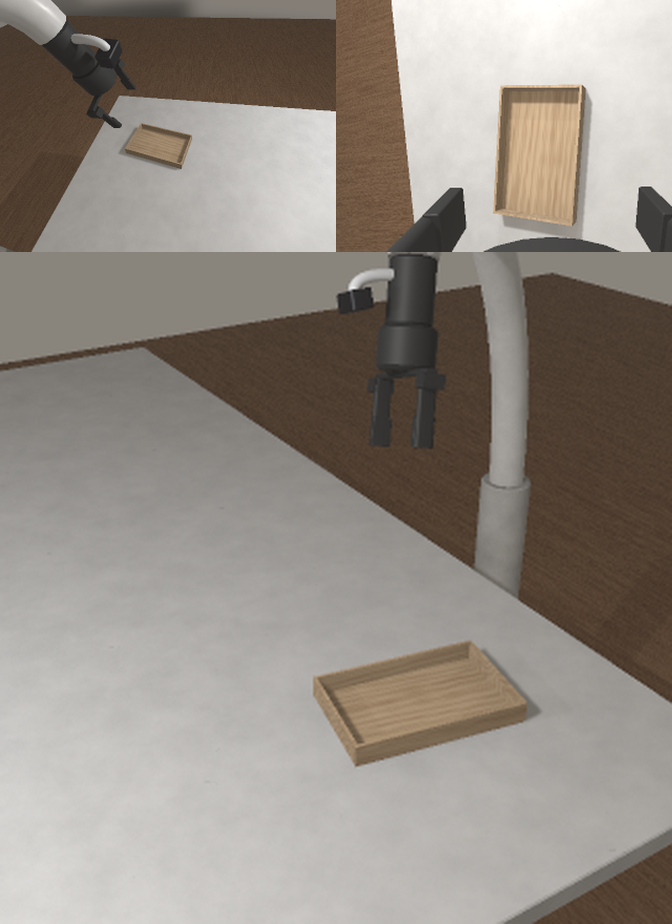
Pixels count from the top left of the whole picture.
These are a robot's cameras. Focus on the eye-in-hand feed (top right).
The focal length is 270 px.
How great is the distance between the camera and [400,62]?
0.650m

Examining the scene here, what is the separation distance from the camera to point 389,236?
1.805 meters

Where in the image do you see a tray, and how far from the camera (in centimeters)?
(538, 152), 47.1 centimeters

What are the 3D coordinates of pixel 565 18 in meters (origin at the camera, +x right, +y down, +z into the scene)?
(0.108, -0.179, 0.475)

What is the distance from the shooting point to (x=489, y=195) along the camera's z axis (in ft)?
1.692

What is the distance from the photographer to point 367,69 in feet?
6.546

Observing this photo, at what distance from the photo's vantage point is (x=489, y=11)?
1.804ft

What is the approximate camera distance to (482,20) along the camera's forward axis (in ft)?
1.825

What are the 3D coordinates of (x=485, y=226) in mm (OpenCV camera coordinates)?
(-33, 195, 515)

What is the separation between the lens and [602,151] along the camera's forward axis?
1.380 feet

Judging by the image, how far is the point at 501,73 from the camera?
0.527 metres
